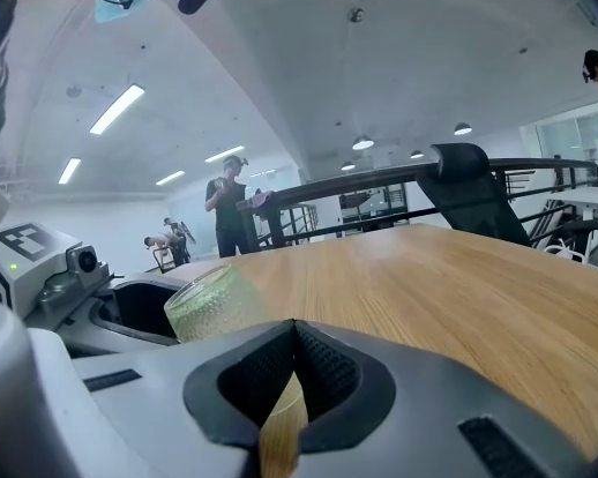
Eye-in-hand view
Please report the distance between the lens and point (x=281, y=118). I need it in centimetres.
199.8
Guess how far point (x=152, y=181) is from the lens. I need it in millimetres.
4763
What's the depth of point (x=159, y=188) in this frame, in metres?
5.301
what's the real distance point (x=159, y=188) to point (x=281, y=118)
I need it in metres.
5.948
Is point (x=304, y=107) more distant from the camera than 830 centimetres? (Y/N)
N
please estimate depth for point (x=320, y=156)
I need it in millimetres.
5410
